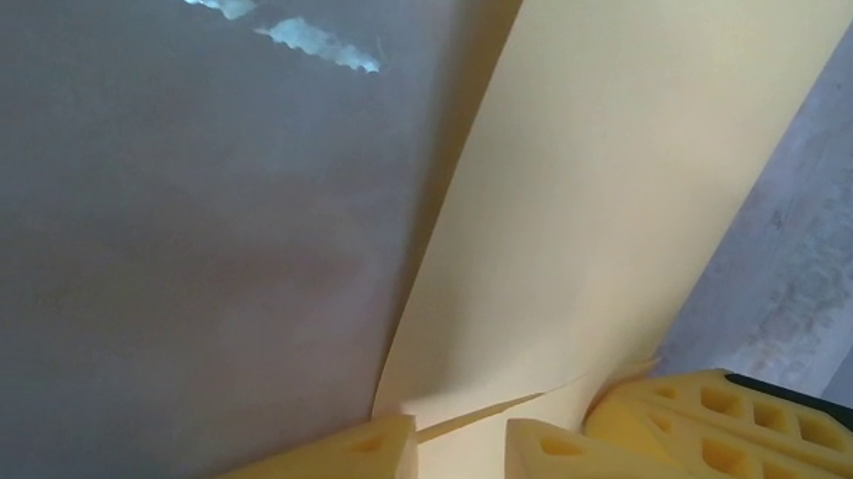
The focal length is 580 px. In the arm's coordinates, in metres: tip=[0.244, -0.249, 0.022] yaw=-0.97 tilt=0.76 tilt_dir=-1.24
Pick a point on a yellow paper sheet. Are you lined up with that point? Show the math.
Yellow paper sheet: pixel (690, 6)
Where the gripper would land if it went straight down: (426, 408)
Error right in the picture: about 0.057 m
Error up in the picture: about 0.057 m
Picture right, in the arm's axes = (cos(yaw), sin(yaw)) = (cos(-0.97), sin(-0.97)) = (0.565, -0.825)
Picture up, in the arm's axes = (-sin(yaw), cos(yaw)) = (0.825, 0.565)
Move = error right * picture right + error up * picture up = 0.057 * (0.565, -0.825) + 0.057 * (0.825, 0.565) = (0.079, -0.015) m
Target = tip + move = (0.244, -0.249) + (0.079, -0.015) = (0.323, -0.264) m
Distance to move = sqrt(0.079^2 + (-0.015)^2) = 0.080 m
Lined up (within 0.02 m)? 0.080 >= 0.02, so no
